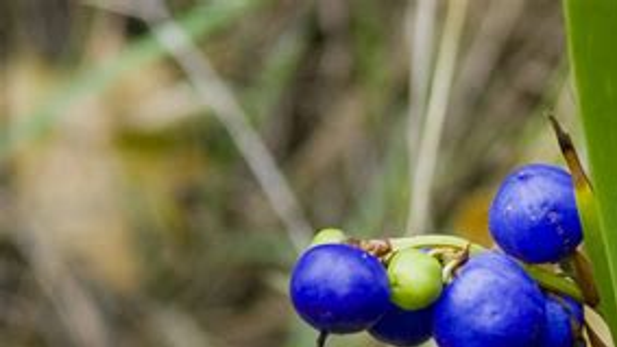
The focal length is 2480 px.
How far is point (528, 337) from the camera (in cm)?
20.5
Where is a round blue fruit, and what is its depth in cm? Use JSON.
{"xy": [489, 313], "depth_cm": 20.3}
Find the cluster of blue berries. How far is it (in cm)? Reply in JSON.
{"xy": [478, 310], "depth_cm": 20.3}
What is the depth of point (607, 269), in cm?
22.1
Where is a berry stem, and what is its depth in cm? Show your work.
Location: (476, 249)
Edges: (391, 238), (581, 291)
Size in pixels = √((581 − 391)² + (291 − 238)²) = 197 px
Physical size ≈ 1.7 cm
Distance = focal length × physical size / size in pixels = 2480 × 1.7 / 197 = 21.4 cm
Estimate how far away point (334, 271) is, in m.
0.201
